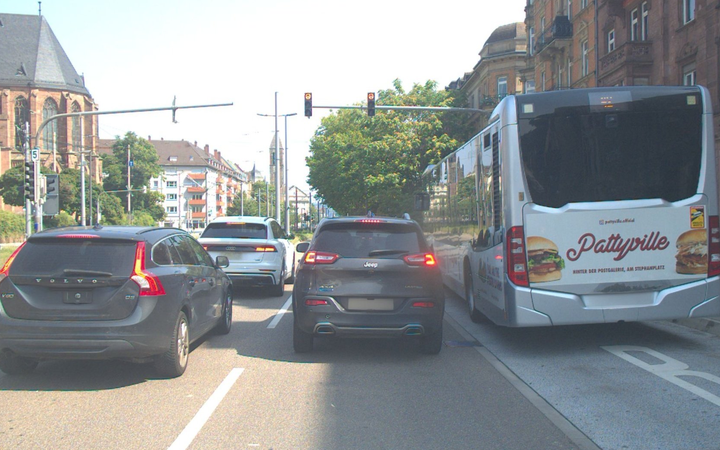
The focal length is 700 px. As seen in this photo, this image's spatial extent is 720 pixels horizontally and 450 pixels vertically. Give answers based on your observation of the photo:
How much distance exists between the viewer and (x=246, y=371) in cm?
735

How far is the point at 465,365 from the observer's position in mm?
7907

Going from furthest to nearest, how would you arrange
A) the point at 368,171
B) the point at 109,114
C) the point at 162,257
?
the point at 368,171, the point at 109,114, the point at 162,257

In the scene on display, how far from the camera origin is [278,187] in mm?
46483

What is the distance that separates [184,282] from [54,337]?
4.32 feet

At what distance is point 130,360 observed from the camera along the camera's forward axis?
6.90 metres

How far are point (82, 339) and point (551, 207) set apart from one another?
17.1ft

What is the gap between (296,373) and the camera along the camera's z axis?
7.41 meters

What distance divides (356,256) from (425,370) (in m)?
1.41

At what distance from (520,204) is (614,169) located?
3.80 feet

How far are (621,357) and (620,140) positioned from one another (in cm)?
238

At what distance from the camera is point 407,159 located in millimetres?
68360

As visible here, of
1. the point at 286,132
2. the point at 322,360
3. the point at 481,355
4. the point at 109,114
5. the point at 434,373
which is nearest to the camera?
the point at 434,373

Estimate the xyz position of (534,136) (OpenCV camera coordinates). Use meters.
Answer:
(2.02, -0.97, 8.07)

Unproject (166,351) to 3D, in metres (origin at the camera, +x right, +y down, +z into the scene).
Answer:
(-1.86, 1.16, 6.69)

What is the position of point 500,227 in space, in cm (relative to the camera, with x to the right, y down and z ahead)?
(173, 3, 856)

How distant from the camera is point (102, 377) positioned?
22.0 ft

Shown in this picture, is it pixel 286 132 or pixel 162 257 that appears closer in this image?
pixel 162 257

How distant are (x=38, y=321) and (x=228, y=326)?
142 inches

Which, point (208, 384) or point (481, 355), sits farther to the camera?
point (481, 355)

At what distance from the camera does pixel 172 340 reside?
6733mm

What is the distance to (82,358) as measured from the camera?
253 inches

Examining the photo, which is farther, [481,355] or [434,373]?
[481,355]
